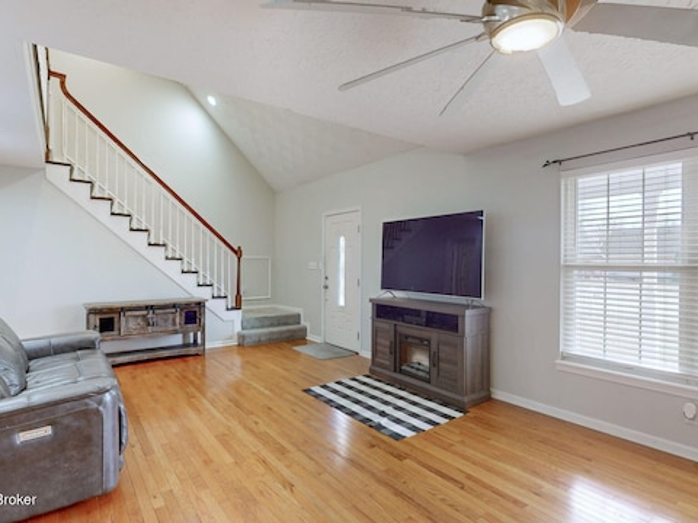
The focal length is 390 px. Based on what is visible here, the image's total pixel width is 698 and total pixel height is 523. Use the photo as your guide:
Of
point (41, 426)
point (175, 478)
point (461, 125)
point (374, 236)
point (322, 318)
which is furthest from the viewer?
point (322, 318)

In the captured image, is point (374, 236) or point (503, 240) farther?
point (374, 236)

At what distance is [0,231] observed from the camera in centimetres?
467

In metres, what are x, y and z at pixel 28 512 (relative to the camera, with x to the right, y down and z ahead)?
(-1.59, 1.25, 2.01)

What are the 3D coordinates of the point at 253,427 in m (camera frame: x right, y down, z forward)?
(-0.74, 1.30, 3.09)

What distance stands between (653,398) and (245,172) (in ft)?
22.0

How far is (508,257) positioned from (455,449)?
1801 mm

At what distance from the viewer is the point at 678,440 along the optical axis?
2.61 m

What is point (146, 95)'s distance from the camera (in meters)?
6.45

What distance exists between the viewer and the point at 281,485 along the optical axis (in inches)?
90.9

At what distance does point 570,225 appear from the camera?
3.22 meters

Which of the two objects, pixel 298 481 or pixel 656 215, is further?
pixel 656 215

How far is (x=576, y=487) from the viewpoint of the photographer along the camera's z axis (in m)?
2.26

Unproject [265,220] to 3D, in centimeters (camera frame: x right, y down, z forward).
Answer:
(-158, -79, 753)

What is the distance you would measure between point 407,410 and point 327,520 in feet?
5.08

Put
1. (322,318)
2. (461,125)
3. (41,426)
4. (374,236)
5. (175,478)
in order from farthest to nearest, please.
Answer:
1. (322,318)
2. (374,236)
3. (461,125)
4. (175,478)
5. (41,426)

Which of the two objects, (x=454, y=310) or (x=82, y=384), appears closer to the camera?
(x=82, y=384)

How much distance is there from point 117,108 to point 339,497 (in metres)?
6.49

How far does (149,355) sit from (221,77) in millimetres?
3883

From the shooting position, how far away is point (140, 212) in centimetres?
621

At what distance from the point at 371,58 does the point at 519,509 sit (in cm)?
261

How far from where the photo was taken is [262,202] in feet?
24.6

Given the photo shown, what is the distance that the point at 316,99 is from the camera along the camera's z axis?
2.81 meters
